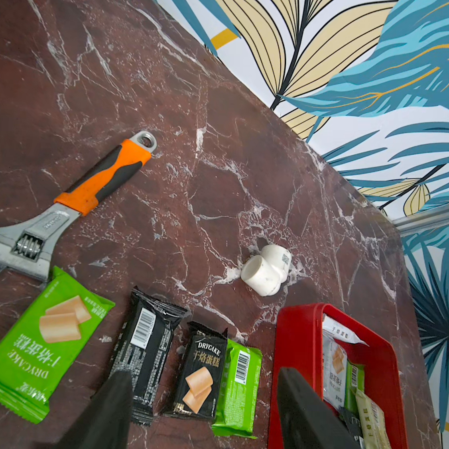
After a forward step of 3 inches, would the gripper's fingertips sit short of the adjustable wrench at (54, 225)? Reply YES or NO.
YES.
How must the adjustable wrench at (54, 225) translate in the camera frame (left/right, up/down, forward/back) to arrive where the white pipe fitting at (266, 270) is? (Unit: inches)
Right: 7.2 inches, down: 1.8 inches and forward: 3.8 inches.
